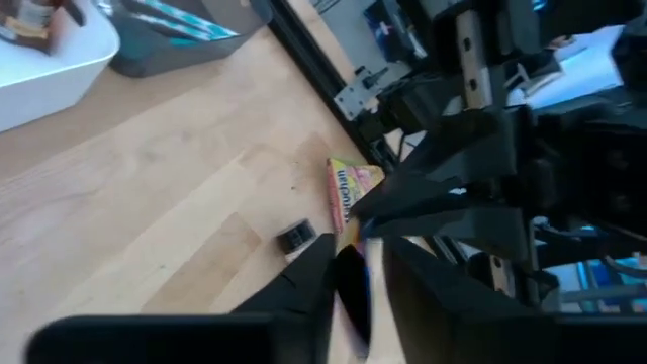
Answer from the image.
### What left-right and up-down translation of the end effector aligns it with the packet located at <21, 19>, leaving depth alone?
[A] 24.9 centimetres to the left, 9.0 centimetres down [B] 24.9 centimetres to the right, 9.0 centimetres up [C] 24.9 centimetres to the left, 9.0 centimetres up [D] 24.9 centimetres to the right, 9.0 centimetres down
[C]

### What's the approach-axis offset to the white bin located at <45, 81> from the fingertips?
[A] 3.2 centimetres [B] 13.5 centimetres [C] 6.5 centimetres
[B]

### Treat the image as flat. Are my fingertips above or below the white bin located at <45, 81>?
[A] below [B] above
[A]

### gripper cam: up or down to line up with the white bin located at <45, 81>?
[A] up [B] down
[A]

